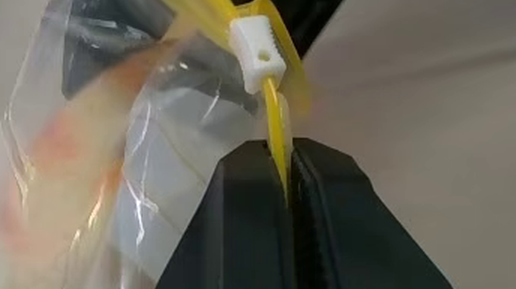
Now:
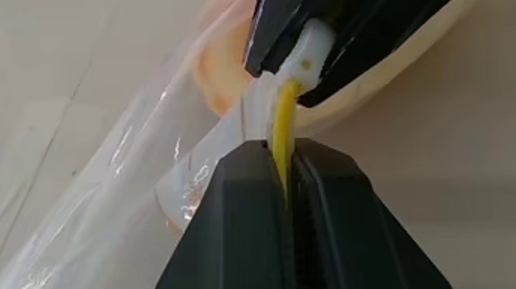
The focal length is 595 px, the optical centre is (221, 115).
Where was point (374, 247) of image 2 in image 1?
on the gripper
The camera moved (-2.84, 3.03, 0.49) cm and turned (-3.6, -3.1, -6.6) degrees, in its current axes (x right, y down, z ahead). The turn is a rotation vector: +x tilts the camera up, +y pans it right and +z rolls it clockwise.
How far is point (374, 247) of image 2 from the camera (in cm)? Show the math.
In image 1: it moves with the camera, so can't triangulate
Depth by eye ~ 6.8 cm
